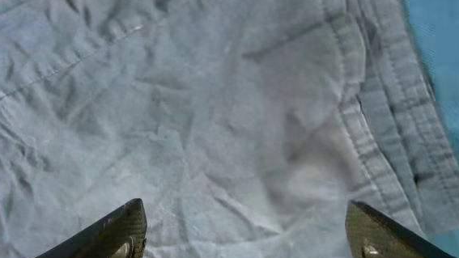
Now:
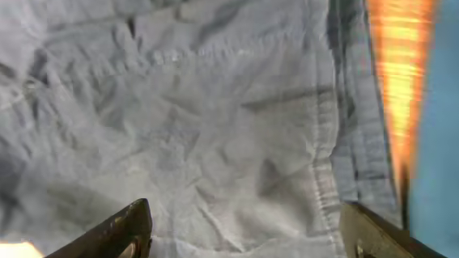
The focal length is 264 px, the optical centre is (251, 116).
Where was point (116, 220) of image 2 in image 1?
on the gripper
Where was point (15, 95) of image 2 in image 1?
out of view
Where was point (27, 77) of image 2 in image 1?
out of view
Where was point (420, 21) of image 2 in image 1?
out of view
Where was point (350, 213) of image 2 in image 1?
on the gripper
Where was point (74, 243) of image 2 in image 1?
on the gripper
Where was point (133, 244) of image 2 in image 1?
on the gripper
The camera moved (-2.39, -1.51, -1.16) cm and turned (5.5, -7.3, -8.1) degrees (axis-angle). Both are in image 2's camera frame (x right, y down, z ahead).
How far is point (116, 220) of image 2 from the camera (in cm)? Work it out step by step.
Same point in image 1: it moves with the camera, so can't triangulate
Estimated depth ≈ 7.3 cm
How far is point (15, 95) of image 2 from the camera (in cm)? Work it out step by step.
Same point in image 1: out of view, so can't triangulate
Estimated depth ≈ 27.3 cm
